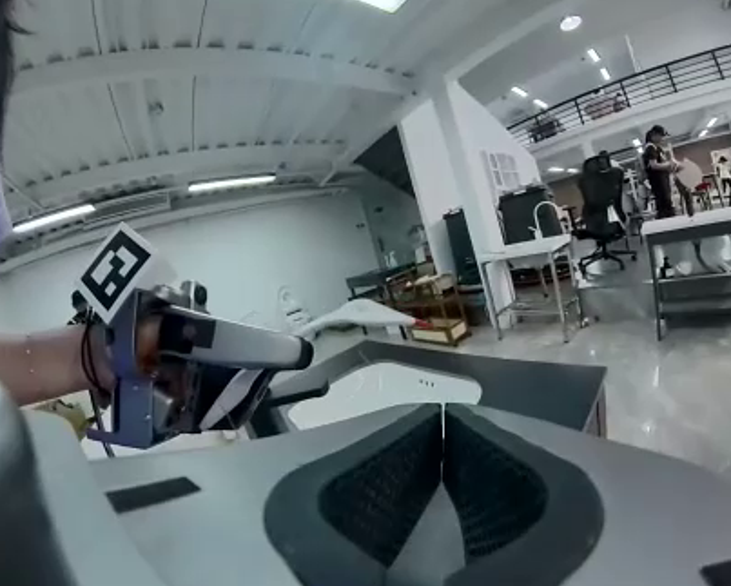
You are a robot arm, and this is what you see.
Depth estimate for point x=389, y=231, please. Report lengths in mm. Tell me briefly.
The distance from the camera to point x=389, y=231 is 5287 mm.

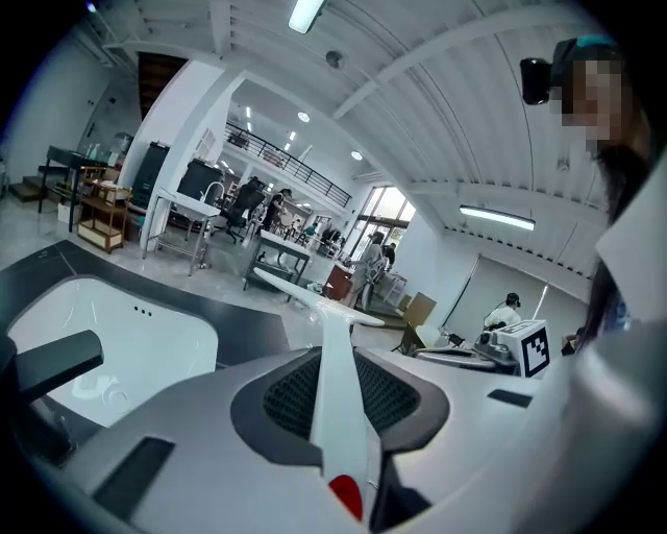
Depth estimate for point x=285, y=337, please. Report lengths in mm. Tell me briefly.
The distance from the camera to point x=285, y=337 is 429 mm.

